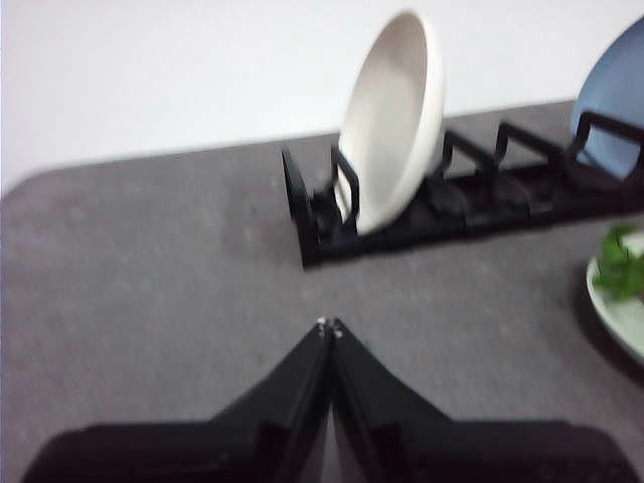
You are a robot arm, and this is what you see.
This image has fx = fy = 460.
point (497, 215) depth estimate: 0.426 m
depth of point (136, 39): 0.651 m
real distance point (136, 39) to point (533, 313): 0.628 m
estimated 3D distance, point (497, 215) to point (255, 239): 0.233 m
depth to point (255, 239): 0.455 m
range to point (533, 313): 0.330 m
